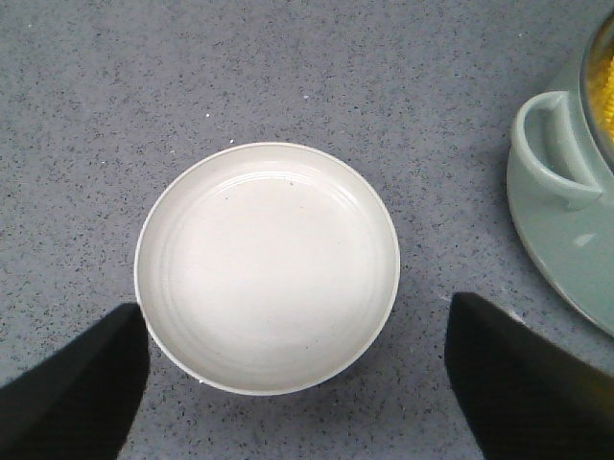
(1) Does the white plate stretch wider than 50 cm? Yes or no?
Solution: no
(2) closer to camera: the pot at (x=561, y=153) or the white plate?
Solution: The pot is closer to the camera.
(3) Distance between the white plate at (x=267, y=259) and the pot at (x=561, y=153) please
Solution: Roughly 21.2 cm.
